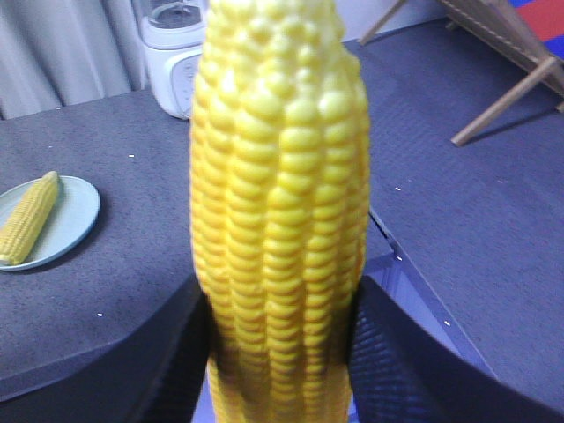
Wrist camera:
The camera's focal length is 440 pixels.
Looking at the surface at [544, 67] and the surface at [535, 318], what sits nearer the lens is the surface at [535, 318].
Given the surface at [261, 330] and the surface at [446, 285], the farther one from the lens is the surface at [446, 285].
The distance from the camera to the surface at [407, 318] is 90 mm.
The camera sees the surface at [330, 336] at a depth of 86 mm.
The distance from the camera to the surface at [259, 172] is 79 mm.
